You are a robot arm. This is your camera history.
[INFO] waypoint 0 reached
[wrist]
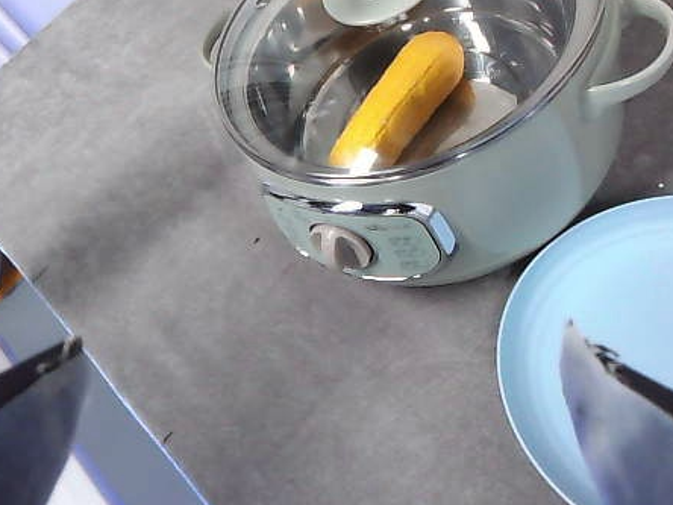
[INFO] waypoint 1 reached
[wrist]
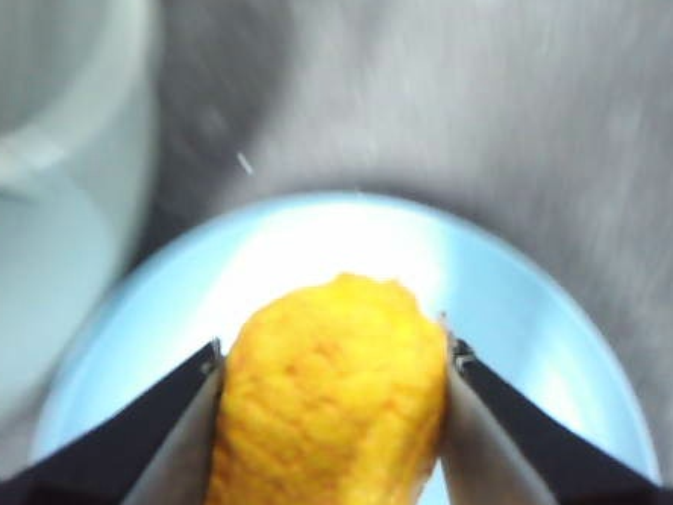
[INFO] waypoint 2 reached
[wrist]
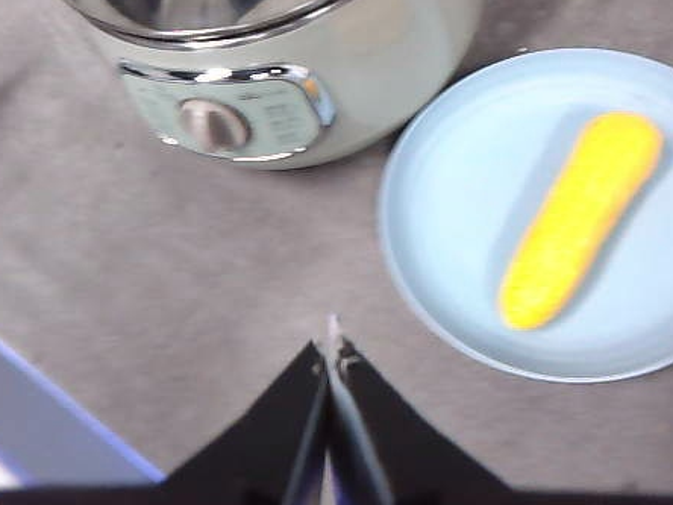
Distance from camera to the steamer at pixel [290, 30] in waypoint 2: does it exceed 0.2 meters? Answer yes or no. yes
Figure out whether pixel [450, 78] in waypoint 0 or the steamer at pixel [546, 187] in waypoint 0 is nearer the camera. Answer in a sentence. Comparing the steamer at pixel [546, 187] in waypoint 0 with pixel [450, 78] in waypoint 0, the nearer to the camera is the steamer at pixel [546, 187] in waypoint 0.
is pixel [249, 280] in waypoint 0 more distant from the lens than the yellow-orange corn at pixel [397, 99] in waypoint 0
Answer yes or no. yes
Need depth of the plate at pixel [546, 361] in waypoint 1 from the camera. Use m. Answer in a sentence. From the lens, the plate at pixel [546, 361] in waypoint 1 is about 0.236 meters away.
